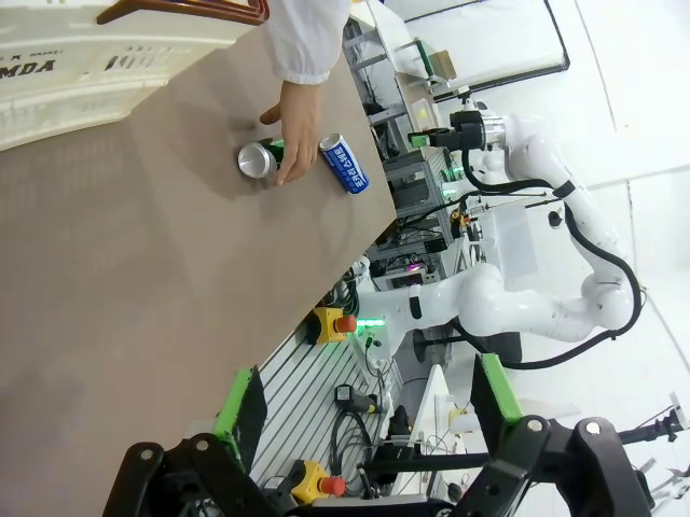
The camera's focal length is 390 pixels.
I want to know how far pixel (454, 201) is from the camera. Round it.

244 centimeters

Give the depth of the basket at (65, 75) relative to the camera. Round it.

19 centimeters

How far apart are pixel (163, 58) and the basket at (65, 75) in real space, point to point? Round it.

8 centimeters

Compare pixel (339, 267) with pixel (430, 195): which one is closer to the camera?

pixel (339, 267)

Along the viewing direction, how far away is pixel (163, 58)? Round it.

25 centimeters

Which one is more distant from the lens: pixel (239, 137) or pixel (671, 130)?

pixel (671, 130)

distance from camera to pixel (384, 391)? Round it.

111 centimeters

